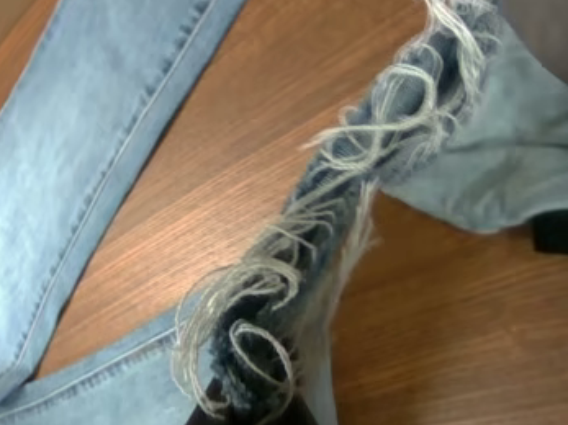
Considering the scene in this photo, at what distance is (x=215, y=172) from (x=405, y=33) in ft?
0.466

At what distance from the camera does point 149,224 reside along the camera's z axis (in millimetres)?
374

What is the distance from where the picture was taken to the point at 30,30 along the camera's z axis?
0.447 metres

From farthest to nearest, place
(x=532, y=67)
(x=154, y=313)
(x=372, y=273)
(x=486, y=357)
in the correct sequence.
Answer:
(x=154, y=313), (x=372, y=273), (x=486, y=357), (x=532, y=67)

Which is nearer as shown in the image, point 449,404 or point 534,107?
point 534,107

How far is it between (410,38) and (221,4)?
0.129m

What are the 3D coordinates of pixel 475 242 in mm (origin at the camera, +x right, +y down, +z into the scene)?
(90, 14, 257)

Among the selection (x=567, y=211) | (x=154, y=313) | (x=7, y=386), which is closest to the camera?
(x=567, y=211)

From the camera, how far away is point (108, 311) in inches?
15.76

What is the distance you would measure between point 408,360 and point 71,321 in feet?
0.925

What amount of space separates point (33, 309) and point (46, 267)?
44 millimetres

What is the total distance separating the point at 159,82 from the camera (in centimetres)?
36.4

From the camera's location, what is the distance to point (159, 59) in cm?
36.4

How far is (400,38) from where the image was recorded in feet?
0.899

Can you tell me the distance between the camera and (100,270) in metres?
0.404

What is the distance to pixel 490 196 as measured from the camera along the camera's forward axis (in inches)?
9.25

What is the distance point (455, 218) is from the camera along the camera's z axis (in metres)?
0.253

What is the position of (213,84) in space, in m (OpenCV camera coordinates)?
(-0.046, -0.083, 0.340)

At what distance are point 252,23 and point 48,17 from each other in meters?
0.217

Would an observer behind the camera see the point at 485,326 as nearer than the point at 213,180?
Yes

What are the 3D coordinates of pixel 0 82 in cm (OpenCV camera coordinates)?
(-26.4, -12.1, 47.4)

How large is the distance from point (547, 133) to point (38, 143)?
387 mm

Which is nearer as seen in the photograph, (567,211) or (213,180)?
(567,211)
